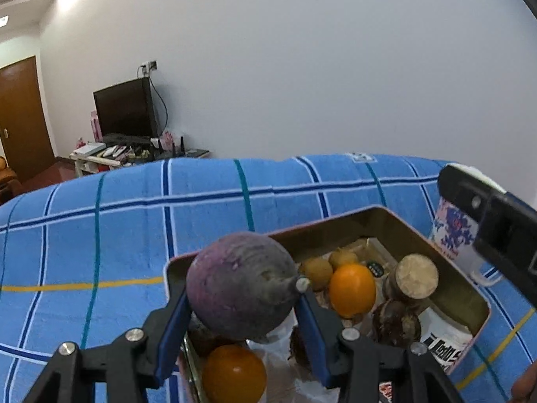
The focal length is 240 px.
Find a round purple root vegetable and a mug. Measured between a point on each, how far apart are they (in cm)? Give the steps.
Round purple root vegetable: at (241, 291), depth ~ 8.9 cm
Mug: at (449, 241), depth ~ 17.0 cm
Difference across the image ~ 20.2 cm
Depth difference = 17.0 - 8.9 = 8.1 cm
Straight-line distance = sqrt(difference across the image**2 + depth difference**2) = sqrt(20.2**2 + 8.1**2) = 21.8 cm
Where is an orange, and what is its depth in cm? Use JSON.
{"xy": [235, 374], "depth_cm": 10.5}
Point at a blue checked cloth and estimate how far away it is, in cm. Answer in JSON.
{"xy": [69, 261], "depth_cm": 20.0}
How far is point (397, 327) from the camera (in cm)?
11.9
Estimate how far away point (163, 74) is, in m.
1.327
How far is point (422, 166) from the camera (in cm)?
26.6
